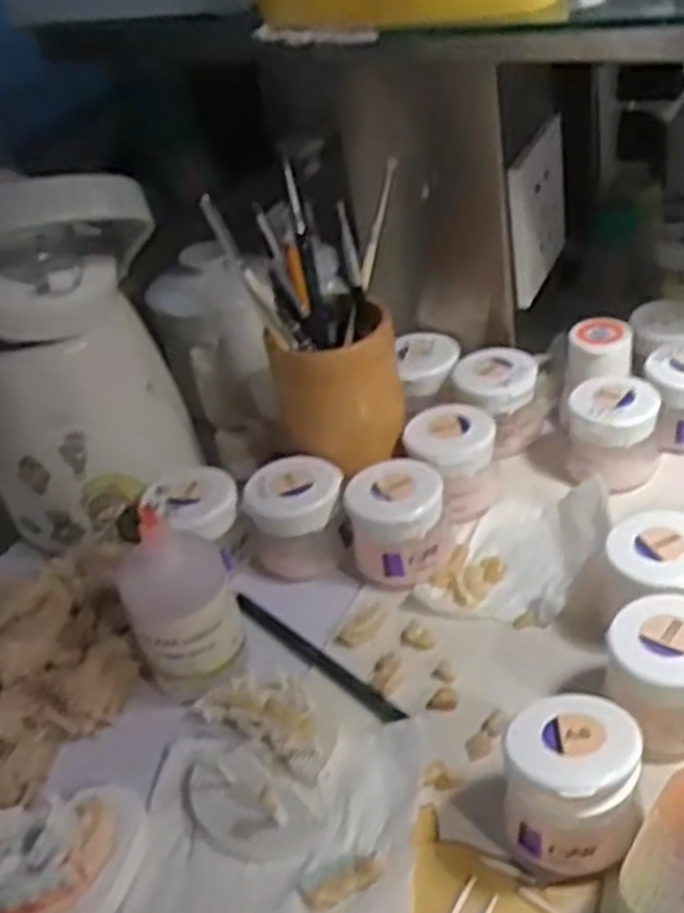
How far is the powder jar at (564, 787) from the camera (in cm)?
35.5
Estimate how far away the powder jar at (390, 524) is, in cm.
48.7
